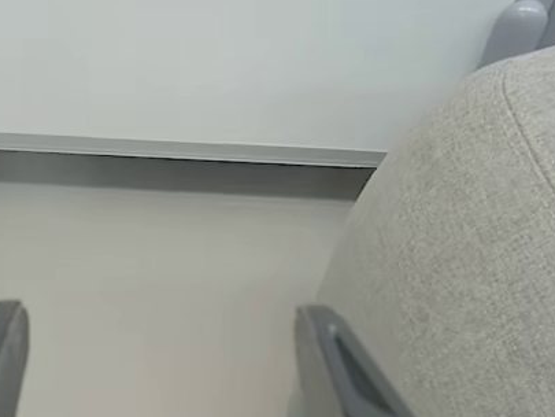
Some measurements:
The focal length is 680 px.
### Is the gap between the camera and point (540, 63) smaller than 7 inches? Return a boolean.
false

### How far away does point (478, 294) sit from the point where this was shot (inches)?
around 10.5 inches

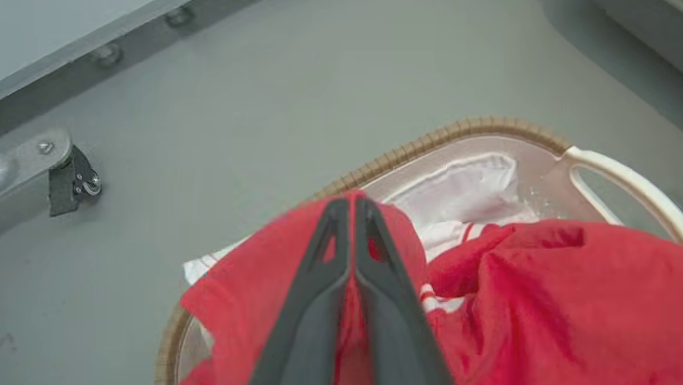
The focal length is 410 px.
### Is the gap between the camera and the basket at (472, 128) smaller than 7 inches? Return a boolean.
false

### How far away does point (459, 69) sit from the point where this was shot (inches)?
around 18.7 inches

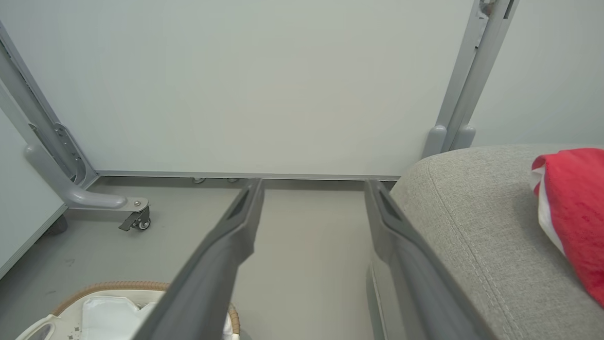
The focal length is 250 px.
### Is the gap between the camera and the seat at (480, 223) smaller than 4 inches? Return a boolean.
false

### How far away does point (132, 272) sit from the point where this was shot (inches)?
around 22.6 inches

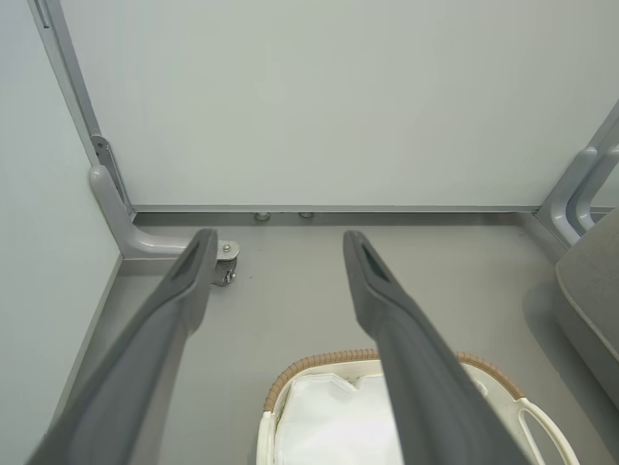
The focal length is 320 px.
### Is the gap between the camera and the basket at (503, 387) smaller than 7 inches? Return a boolean.
false

### How far away does point (449, 126) sit from the point where this was shot (inches)?
around 23.6 inches

